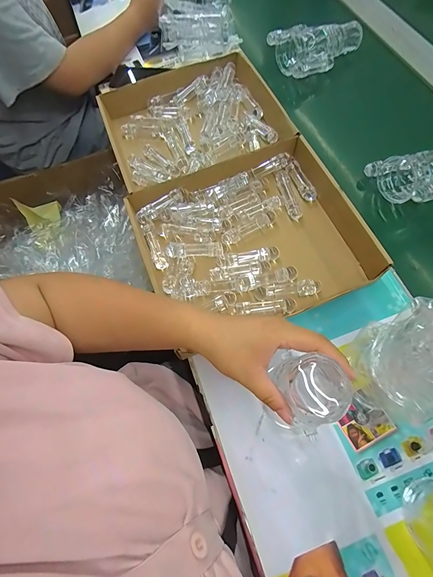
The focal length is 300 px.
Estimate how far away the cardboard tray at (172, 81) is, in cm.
59.9
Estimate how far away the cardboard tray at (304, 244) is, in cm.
48.0
